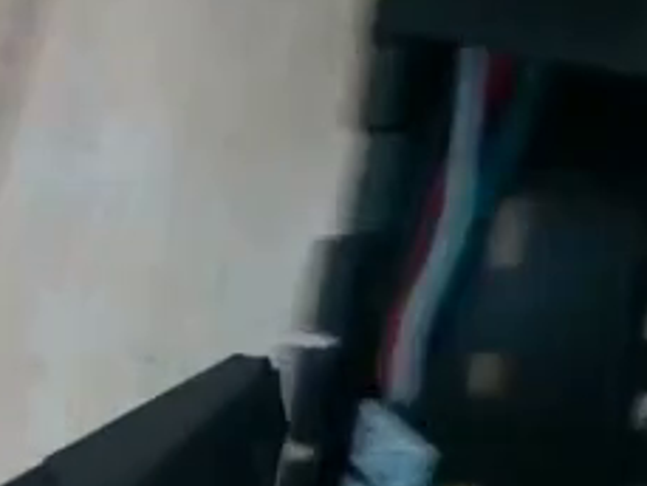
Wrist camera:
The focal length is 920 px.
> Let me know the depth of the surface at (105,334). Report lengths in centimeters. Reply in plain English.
Roughly 16.4 centimetres.
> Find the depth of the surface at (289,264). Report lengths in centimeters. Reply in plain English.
16.1 centimetres or so.
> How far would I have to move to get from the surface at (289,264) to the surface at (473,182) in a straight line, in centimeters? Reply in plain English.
My estimate is 3.6 centimetres.
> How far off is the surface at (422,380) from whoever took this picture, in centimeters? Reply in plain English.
14.7 centimetres, roughly.
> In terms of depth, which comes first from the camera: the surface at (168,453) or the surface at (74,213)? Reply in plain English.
The nearer one is the surface at (168,453).
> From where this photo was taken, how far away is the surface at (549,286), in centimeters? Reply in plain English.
The depth is 14.7 centimetres.
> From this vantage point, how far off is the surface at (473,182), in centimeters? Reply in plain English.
Its depth is about 14.5 centimetres.
